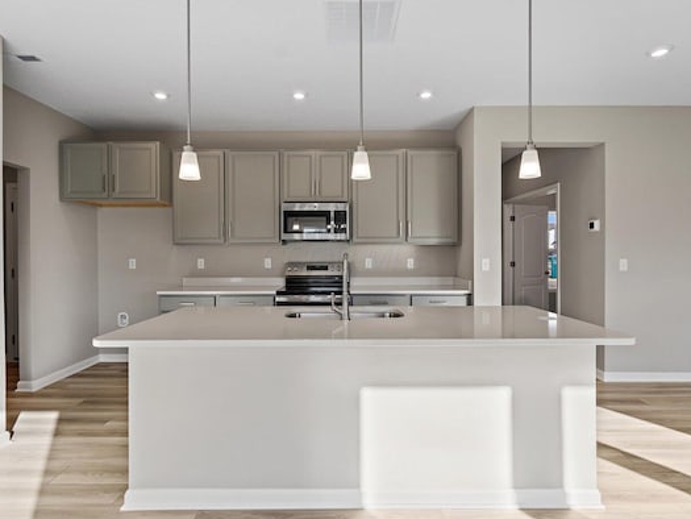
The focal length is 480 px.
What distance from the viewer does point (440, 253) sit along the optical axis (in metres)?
5.20

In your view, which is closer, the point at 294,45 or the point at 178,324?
the point at 178,324

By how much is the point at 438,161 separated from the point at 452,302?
1428 millimetres

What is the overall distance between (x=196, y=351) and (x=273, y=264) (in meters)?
2.98

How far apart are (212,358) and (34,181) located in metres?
3.10

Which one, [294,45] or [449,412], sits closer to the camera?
[449,412]

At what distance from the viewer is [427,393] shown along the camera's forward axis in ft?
7.47

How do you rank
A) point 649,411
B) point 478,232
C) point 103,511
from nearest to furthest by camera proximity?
point 103,511
point 649,411
point 478,232

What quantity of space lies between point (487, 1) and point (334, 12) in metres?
0.83

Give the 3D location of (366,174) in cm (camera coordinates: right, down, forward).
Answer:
(12, -46, 261)

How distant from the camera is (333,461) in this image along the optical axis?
7.48 ft

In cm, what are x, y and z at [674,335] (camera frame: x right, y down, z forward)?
(305, 70, 445)

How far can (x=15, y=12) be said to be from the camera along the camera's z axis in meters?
2.67

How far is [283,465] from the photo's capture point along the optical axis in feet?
7.47

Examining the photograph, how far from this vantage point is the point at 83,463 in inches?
109

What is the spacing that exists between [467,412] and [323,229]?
9.41ft

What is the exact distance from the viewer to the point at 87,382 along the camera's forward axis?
14.6 feet

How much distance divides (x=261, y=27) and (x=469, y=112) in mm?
2351

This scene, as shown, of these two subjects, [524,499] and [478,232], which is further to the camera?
[478,232]

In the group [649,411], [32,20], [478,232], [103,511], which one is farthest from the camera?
[478,232]

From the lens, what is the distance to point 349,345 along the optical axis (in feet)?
6.79

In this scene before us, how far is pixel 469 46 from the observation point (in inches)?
123

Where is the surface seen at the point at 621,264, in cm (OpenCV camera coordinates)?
(255, 4, 443)
